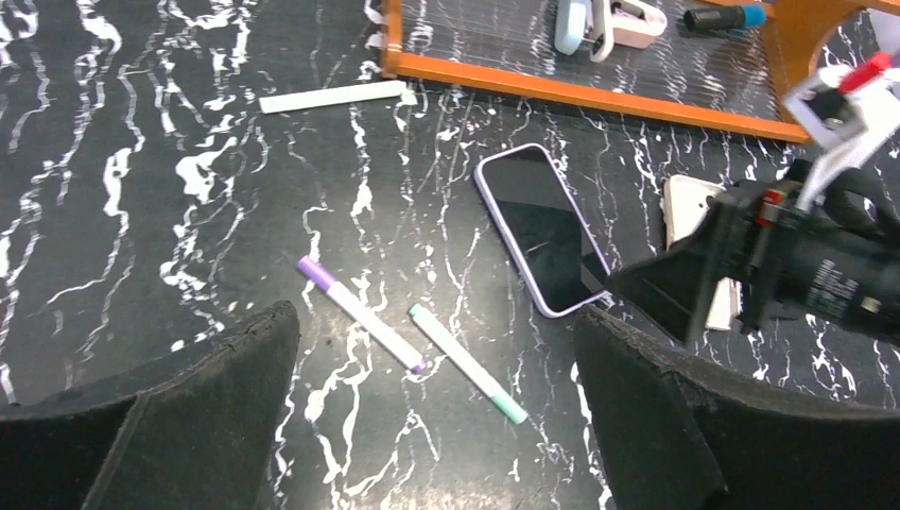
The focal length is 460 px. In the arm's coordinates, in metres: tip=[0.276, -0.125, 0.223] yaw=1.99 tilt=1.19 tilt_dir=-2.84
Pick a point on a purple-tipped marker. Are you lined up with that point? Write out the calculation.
Purple-tipped marker: at (316, 273)
Going straight down, the gripper lands at: (357, 362)
Offset right in the picture ~ -0.034 m
Offset up in the picture ~ 0.063 m
Picture right, in the arm's axes = (cos(yaw), sin(yaw)) = (cos(1.99), sin(1.99)) = (-0.407, 0.913)
Picture up, in the arm's axes = (-sin(yaw), cos(yaw)) = (-0.913, -0.407)
Move = offset right * picture right + offset up * picture up = -0.034 * (-0.407, 0.913) + 0.063 * (-0.913, -0.407) = (-0.044, -0.057) m
Target = tip + move = (0.276, -0.125) + (-0.044, -0.057) = (0.232, -0.182) m
Distance to move = sqrt((-0.044)**2 + (-0.057)**2) = 0.072 m
Lined up (within 0.02 m)? 0.072 >= 0.02, so no
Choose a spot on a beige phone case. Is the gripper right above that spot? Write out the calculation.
Beige phone case: at (686, 190)
Going straight down, the gripper lands at: (357, 362)
Offset right in the picture ~ 0.321 m
Offset up in the picture ~ 0.178 m
Picture right, in the arm's axes = (cos(yaw), sin(yaw)) = (cos(1.99), sin(1.99)) = (-0.407, 0.913)
Picture up, in the arm's axes = (-sin(yaw), cos(yaw)) = (-0.913, -0.407)
Move = offset right * picture right + offset up * picture up = 0.321 * (-0.407, 0.913) + 0.178 * (-0.913, -0.407) = (-0.293, 0.221) m
Target = tip + move = (0.276, -0.125) + (-0.293, 0.221) = (-0.017, 0.096) m
Distance to move = sqrt((-0.293)**2 + 0.221**2) = 0.367 m
Lined up (within 0.02 m)? 0.367 >= 0.02, so no
